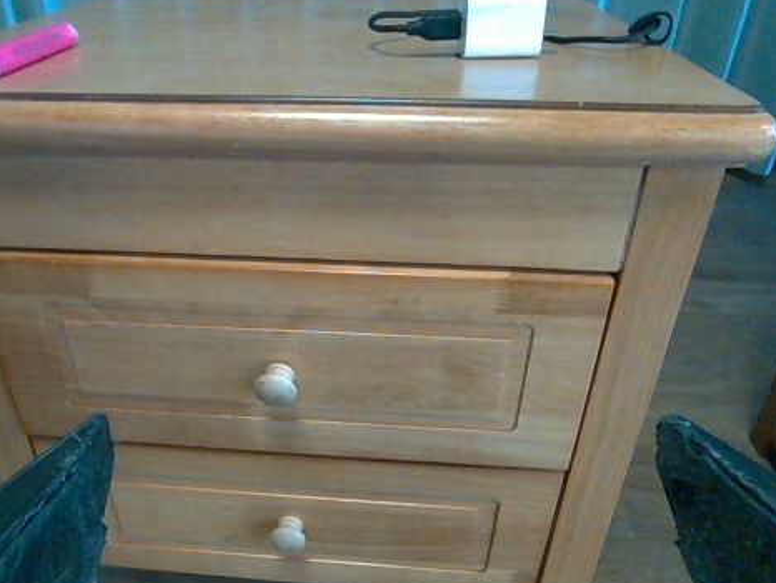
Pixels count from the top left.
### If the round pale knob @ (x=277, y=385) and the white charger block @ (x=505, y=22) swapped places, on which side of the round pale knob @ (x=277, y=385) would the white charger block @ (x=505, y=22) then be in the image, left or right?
left

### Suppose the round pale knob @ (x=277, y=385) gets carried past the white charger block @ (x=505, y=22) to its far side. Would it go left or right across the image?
right

